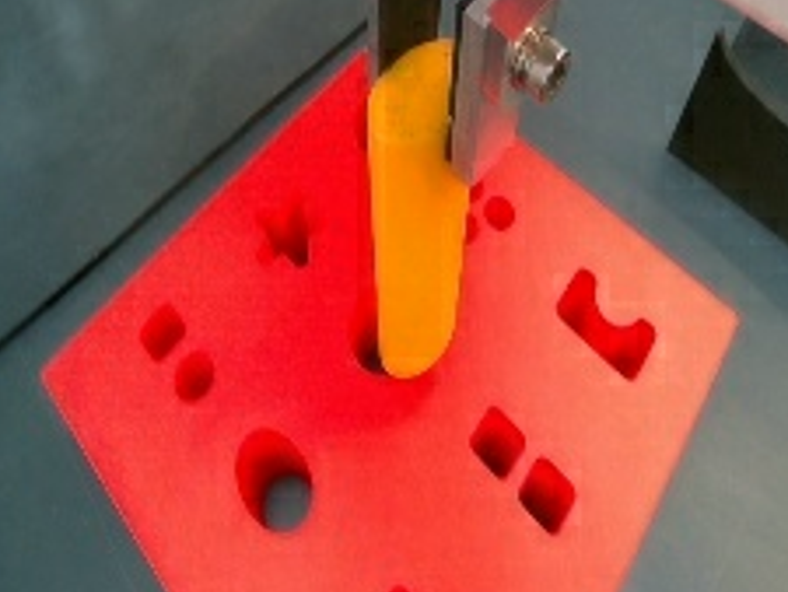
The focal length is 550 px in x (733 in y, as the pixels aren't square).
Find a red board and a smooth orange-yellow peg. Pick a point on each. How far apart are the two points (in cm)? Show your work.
Red board: pixel (502, 499), depth ≈ 22.0 cm
Smooth orange-yellow peg: pixel (418, 204), depth ≈ 15.7 cm
Difference in the image plane ≈ 9.5 cm
Depth difference = 22.0 − 15.7 = 6.3 cm
Straight-line distance = √(difference in the image plane² + depth difference²) = √(9.5² + 6.3²) = 11.4 cm
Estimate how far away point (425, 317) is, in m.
0.197
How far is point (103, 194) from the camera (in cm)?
32.9
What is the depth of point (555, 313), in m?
0.256
